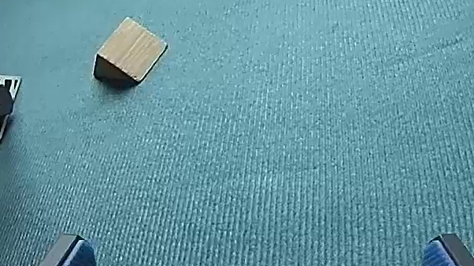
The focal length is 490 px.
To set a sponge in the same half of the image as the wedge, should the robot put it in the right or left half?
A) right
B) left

B

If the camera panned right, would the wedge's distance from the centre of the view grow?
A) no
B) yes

B

